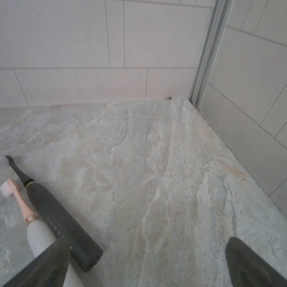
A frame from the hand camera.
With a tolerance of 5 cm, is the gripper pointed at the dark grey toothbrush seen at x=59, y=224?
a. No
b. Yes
a
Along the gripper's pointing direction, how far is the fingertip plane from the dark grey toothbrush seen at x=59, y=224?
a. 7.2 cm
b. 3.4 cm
a
